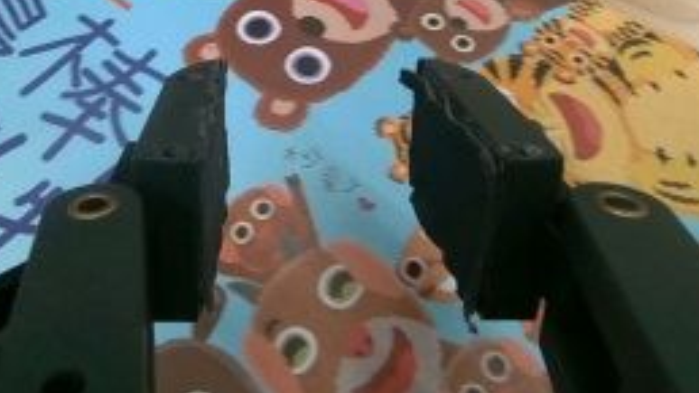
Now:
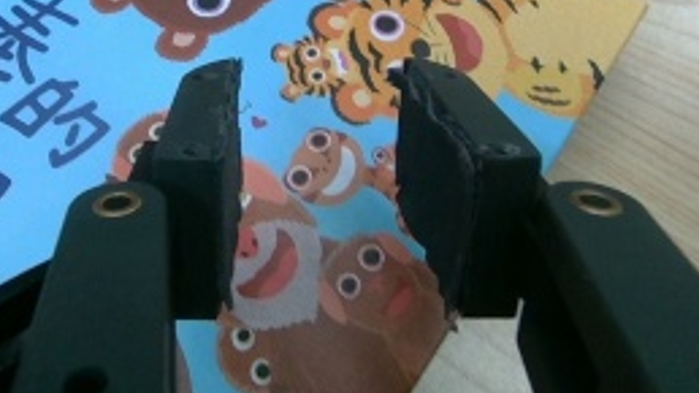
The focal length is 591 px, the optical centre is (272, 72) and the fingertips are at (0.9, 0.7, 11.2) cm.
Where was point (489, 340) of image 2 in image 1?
out of view
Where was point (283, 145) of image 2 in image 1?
[394, 231]
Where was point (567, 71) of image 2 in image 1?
[697, 165]
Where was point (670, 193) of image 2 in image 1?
out of view
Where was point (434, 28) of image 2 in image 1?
[548, 108]
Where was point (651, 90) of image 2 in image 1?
out of view
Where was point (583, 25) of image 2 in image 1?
out of view
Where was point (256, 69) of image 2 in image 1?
[361, 145]
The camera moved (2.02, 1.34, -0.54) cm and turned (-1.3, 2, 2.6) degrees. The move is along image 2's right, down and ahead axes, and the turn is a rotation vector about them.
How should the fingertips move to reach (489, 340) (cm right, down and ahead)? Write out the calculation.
Match in image 1: out of view, so can't triangulate
Estimated depth ~ 12.5 cm
Right of the camera = (x - centre x) * depth / focal length = (489 - 272) * 12.5 / 591 = 4.6 cm
Down from the camera = (y - centre y) * depth / focal length = (340 - 72) * 12.5 / 591 = 5.7 cm
From the fingertips = (right, down, depth) - fingertips = (4.6, 5.7, 12.5) - (0.9, 0.7, 11.2) = (3.7, 5.0, 1.3) cm
If I closed now, would that point be between the fingertips? no
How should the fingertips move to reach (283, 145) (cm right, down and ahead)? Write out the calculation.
Match in image 1: (394, 231)
Lens distortion: small
Without the rotation = (394, 231) rotated by (1.3, -2, -2.6) degrees = (379, 211)
Parallax in x = 379 - 283 = 96 px
Pixels from centre = 379 - 272 = 107 px
Depth = (focal length * move right - pixels from centre * move ahead) / parallax = (591 * 2.02 - 107 * (-0.54)) / 96 = (1193.82 - (-57.78)) / 96 = 1251.6 / 96 = 13.0 cm
Right of the camera = (x - centre x) * depth / focal length = (283 - 272) * 13.0 / 591 = 0.2 cm
Down from the camera = (y - centre y) * depth / focal length = (145 - 72) * 13.0 / 591 = 1.6 cm
From the fingertips = (right, down, depth) - fingertips = (0.2, 1.6, 13.0) - (0.9, 0.7, 11.2) = (-0.7, 0.9, 1.8) cm
If I closed now, would that point be between the fingertips? maybe
